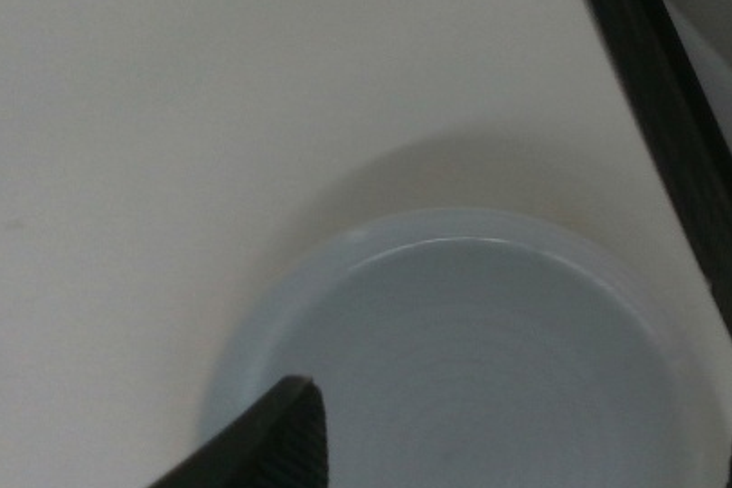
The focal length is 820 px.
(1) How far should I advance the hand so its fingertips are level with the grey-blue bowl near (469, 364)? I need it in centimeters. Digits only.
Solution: 15.6
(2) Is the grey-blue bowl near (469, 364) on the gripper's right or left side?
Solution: left
